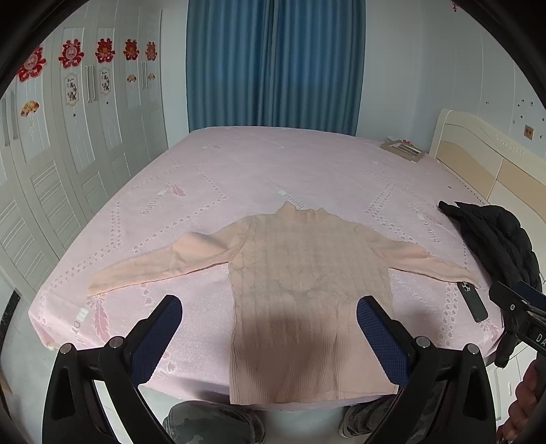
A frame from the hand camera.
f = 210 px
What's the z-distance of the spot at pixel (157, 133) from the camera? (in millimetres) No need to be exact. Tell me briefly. About 2040 mm from the camera.
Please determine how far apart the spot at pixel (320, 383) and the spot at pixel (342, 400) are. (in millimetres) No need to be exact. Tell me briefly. About 64 mm apart.
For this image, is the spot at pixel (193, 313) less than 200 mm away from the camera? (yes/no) no
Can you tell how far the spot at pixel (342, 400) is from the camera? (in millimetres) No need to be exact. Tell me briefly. About 267 mm.
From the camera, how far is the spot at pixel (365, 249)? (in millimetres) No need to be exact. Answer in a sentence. It's about 516 mm away.
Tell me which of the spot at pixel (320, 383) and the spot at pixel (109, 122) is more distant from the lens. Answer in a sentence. That's the spot at pixel (109, 122).
